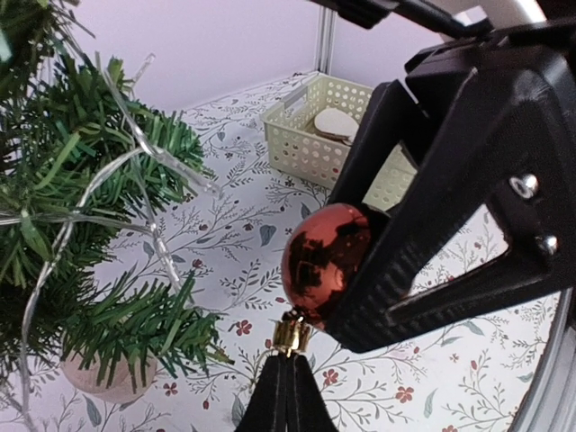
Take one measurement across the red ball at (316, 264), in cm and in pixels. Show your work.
Actual size ~ 3.7 cm
Edge pixels: (293, 304), (352, 206)
Size in pixels = sqrt((352 - 293)**2 + (304 - 206)**2) = 114 px
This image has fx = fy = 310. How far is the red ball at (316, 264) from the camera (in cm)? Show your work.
Depth = focal length * actual size / size in pixels = 310 * 3.7 / 114 = 10.1 cm
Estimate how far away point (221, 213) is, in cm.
38.6
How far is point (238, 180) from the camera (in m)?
0.432
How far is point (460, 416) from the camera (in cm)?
21.6
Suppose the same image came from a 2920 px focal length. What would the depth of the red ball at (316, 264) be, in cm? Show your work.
Depth = focal length * actual size / size in pixels = 2920 * 3.7 / 114 = 94.8 cm
